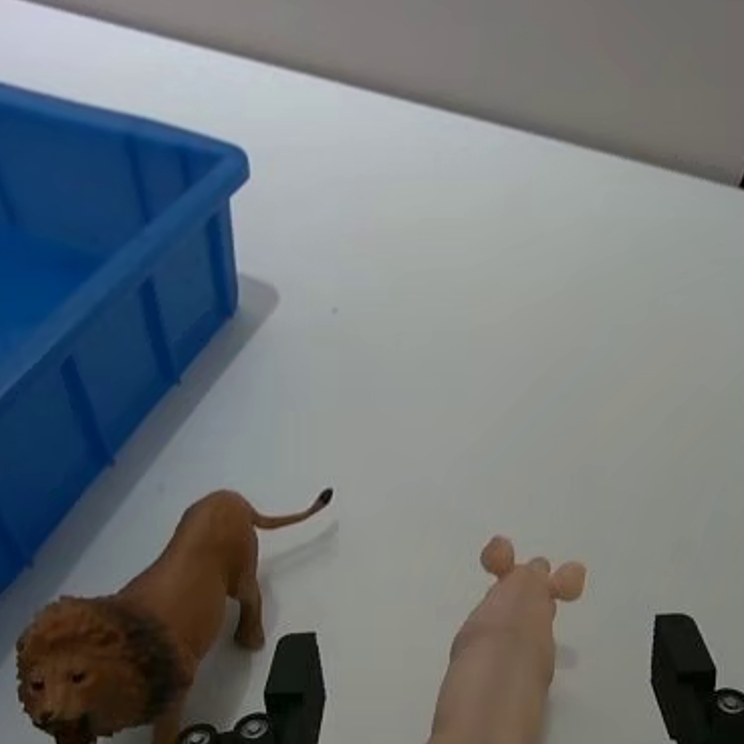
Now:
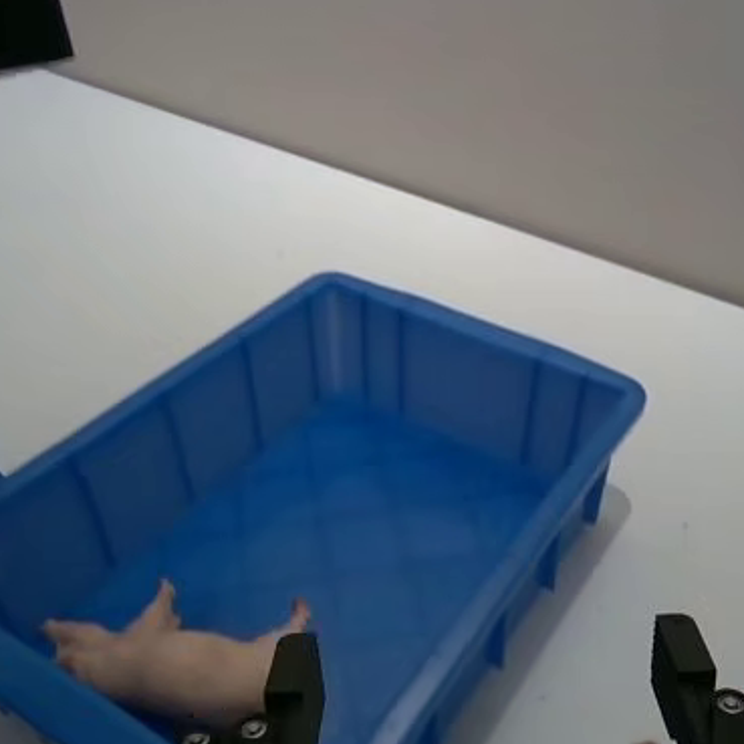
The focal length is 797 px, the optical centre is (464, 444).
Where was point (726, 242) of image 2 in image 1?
[391, 32]
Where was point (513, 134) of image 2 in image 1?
out of view
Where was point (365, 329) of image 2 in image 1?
out of view
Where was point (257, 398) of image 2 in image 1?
out of view
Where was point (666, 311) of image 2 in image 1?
[337, 112]
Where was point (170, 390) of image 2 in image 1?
out of view
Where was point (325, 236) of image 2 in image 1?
out of view
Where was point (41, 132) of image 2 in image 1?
out of view
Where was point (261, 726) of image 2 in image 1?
on the gripper
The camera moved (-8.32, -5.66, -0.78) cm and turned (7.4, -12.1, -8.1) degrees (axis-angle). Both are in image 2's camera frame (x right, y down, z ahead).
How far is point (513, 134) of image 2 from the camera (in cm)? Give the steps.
Same point in image 1: out of view, so can't triangulate
Estimated depth ≈ 58.4 cm
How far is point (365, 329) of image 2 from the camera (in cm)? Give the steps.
Same point in image 1: out of view, so can't triangulate
Estimated depth ≈ 40.7 cm
